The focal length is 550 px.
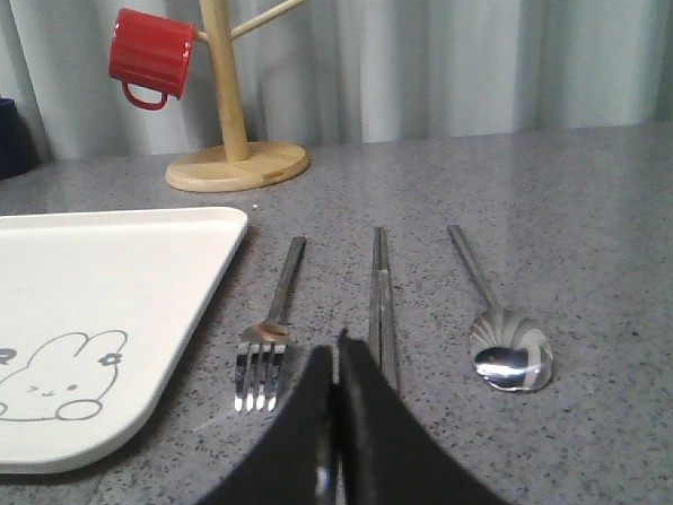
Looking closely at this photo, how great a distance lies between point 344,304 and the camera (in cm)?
32.6

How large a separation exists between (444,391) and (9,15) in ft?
2.14

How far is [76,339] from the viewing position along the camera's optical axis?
31.0 centimetres

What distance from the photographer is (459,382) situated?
259 mm

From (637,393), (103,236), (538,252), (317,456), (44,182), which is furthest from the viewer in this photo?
(44,182)

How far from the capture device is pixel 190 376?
0.903 ft

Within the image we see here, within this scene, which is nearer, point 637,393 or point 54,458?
point 54,458

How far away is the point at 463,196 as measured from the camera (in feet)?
1.54

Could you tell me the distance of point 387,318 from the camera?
308mm

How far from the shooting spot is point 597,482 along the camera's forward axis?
0.672ft

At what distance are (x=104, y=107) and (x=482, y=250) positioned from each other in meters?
0.52

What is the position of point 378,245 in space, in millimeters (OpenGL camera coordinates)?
(30, 5, -393)

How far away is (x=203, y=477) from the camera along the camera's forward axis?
0.22 m

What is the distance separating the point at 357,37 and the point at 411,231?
11.80 inches

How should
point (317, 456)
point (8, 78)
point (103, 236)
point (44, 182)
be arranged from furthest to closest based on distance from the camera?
point (8, 78) → point (44, 182) → point (103, 236) → point (317, 456)

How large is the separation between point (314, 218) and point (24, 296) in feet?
0.69

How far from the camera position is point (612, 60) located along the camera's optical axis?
609mm

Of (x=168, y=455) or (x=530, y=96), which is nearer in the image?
(x=168, y=455)

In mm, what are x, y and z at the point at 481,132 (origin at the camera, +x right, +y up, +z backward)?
(170, 140, -651)

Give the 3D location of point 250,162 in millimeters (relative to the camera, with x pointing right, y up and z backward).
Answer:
(-89, 93, -569)

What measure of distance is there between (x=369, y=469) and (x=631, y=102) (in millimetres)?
672

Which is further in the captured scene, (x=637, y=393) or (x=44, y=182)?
(x=44, y=182)

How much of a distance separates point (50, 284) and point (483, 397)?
28.9 centimetres
